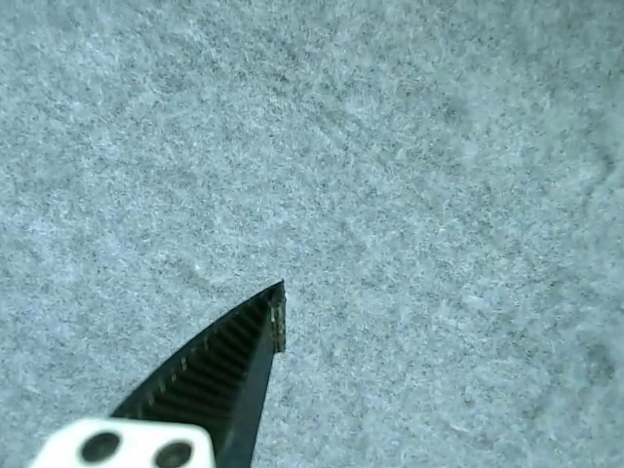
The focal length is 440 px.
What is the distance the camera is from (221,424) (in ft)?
0.27

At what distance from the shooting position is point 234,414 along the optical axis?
0.09 metres

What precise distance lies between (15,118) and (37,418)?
0.14 meters

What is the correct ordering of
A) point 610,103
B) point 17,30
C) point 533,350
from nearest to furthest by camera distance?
point 17,30
point 610,103
point 533,350

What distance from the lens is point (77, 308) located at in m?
0.20

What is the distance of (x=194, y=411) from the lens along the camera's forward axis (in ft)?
0.28

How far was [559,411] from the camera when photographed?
0.783 feet

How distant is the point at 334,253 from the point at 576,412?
0.16m

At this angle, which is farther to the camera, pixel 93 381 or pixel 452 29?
pixel 93 381

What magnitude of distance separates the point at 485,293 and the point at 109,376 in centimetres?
18.5

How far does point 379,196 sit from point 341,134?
0.03 metres

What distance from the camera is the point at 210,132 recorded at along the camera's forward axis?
183 millimetres

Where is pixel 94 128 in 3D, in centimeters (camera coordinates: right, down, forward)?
(-8.9, -4.3, 18.0)

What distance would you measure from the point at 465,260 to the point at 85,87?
18.1cm

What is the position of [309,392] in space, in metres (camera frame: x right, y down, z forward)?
(-0.001, 0.080, 0.223)

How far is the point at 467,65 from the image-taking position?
18.4 cm

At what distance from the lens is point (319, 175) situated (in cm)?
19.2

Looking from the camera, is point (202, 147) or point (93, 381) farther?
point (93, 381)

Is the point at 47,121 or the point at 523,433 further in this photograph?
the point at 523,433

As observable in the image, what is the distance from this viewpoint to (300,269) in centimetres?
20.4

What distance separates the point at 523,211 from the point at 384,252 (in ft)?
0.22

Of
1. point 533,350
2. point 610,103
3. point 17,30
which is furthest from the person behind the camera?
point 533,350

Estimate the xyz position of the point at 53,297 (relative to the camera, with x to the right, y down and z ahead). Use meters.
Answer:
(-0.116, 0.028, 0.198)
